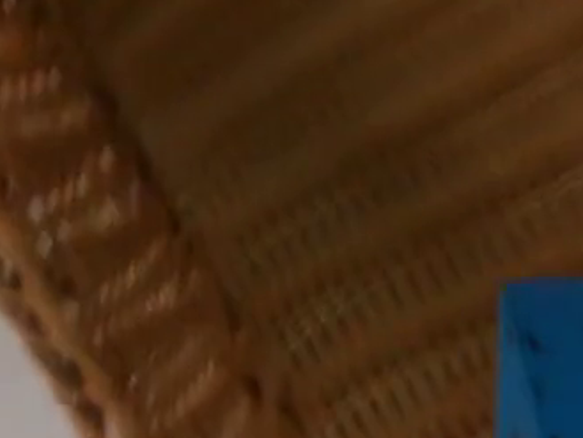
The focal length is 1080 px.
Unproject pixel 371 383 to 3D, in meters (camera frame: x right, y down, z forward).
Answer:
(0.020, 0.042, 0.277)

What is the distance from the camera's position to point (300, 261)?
27.9 centimetres

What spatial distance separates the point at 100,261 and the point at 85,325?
0.020 m

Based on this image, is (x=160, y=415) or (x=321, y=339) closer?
(x=160, y=415)

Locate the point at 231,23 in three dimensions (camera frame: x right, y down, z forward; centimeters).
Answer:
(-1.5, -5.0, 27.9)

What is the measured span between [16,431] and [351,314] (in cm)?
10.4

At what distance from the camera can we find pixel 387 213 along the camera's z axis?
27.4cm

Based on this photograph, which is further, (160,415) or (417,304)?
(417,304)

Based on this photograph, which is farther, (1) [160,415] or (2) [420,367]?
(2) [420,367]

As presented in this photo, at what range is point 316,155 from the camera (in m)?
0.277

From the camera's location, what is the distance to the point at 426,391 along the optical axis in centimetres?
27.5

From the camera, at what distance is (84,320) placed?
24.3 cm

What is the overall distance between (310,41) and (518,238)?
7.2 cm

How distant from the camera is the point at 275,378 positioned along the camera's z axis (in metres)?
0.281

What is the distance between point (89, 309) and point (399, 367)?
8.1 cm

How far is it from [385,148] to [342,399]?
2.58 inches

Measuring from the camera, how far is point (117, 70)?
0.285 meters

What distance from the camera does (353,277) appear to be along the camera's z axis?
0.277 meters

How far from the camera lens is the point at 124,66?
0.284 m

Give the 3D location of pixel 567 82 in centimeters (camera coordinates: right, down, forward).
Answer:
(6.8, -3.3, 26.6)

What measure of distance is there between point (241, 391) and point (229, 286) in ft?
0.090
